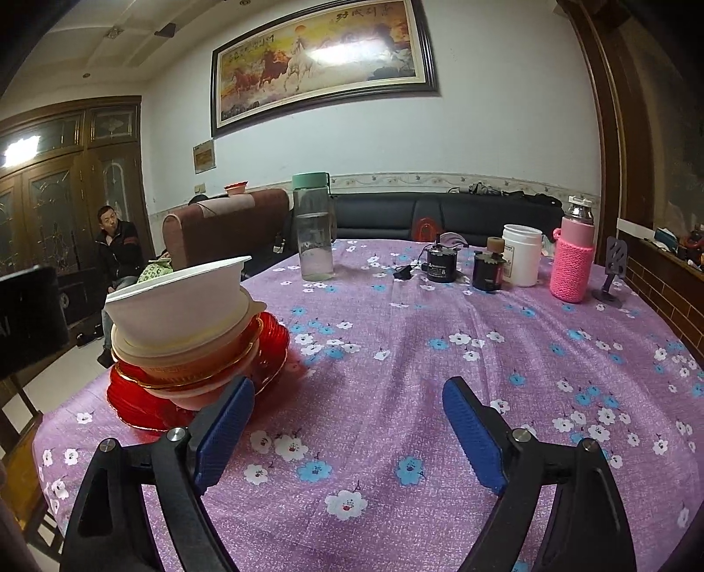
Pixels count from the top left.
Farther one, the pink-sleeved bottle located at (571,263) or the white jar located at (521,254)?
the white jar
how far between the pink-sleeved bottle located at (571,263) and the mint lid located at (311,180)
[cm]
49.3 cm
Pick the nearer of the mint lid located at (311,180) and the purple flowered tablecloth located at (395,335).
the purple flowered tablecloth
Check if the spot at (477,443) is closer to camera than the spot at (376,155).
yes
